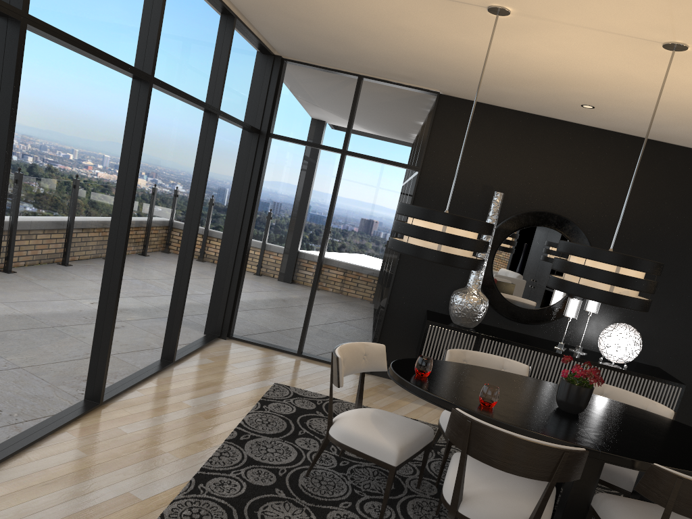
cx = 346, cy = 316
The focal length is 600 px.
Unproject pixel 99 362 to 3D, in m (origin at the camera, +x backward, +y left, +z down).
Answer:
(-3.75, 1.55, 0.29)

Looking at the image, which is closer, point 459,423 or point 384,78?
point 459,423

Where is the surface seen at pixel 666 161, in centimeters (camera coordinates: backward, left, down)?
(-531, -285, -138)

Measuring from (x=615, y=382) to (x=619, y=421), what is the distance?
1856 mm

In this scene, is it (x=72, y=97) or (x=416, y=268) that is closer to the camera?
(x=72, y=97)

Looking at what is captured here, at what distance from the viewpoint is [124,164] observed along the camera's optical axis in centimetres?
347

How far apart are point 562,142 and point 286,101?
101 inches

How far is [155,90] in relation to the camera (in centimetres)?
361

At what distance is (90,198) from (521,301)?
3929mm

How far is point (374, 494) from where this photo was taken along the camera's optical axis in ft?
11.4

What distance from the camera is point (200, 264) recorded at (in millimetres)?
5074

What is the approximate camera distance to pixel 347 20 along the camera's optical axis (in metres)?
3.88

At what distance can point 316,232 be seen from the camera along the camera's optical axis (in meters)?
5.79

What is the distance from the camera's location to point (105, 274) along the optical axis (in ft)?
11.7

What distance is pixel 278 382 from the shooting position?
16.7 ft

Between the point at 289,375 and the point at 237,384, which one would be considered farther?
the point at 289,375

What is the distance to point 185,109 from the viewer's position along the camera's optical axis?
4.07 m

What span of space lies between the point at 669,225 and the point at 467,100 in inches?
84.4

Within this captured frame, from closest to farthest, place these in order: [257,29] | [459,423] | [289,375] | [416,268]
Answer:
[459,423] < [257,29] < [289,375] < [416,268]

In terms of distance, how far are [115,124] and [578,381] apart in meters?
2.92

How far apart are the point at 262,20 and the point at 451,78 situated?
5.03 ft

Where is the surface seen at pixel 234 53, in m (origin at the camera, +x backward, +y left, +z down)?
(-4.67, 0.87, -2.06)

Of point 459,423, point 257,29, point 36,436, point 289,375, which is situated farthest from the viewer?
point 289,375
